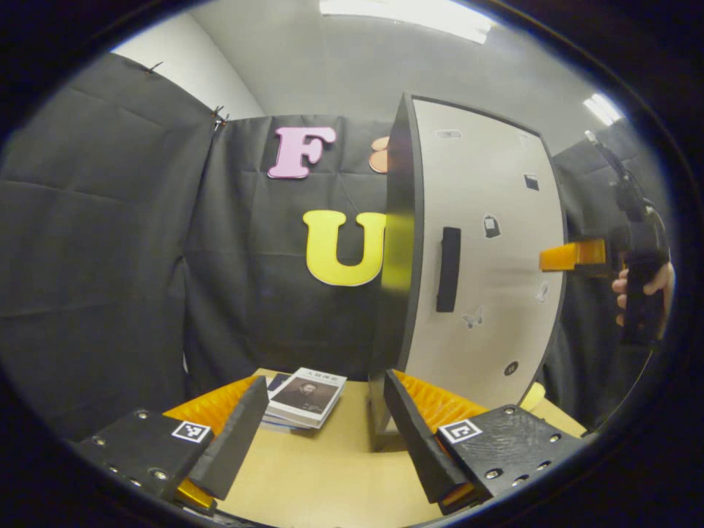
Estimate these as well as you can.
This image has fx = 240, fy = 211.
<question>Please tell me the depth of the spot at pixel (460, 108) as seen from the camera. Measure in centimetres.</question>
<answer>Around 41.0 centimetres.</answer>
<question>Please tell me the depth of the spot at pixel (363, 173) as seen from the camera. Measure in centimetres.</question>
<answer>Around 98.2 centimetres.</answer>
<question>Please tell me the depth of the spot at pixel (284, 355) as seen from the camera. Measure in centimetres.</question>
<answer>Around 90.1 centimetres.</answer>
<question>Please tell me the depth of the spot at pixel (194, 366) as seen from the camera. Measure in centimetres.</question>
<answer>Around 83.7 centimetres.</answer>
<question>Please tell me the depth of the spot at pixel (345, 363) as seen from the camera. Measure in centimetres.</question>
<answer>Around 91.4 centimetres.</answer>
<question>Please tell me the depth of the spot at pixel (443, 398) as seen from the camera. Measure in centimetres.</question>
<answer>Around 10.0 centimetres.</answer>
